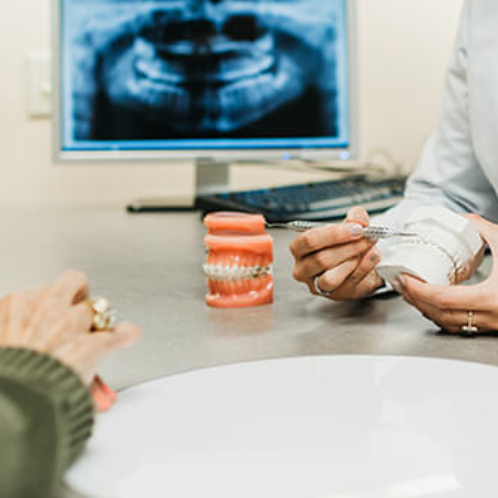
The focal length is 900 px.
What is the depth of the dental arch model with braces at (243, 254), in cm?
90.0
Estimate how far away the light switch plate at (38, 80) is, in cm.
182.9
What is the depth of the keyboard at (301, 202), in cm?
155.4
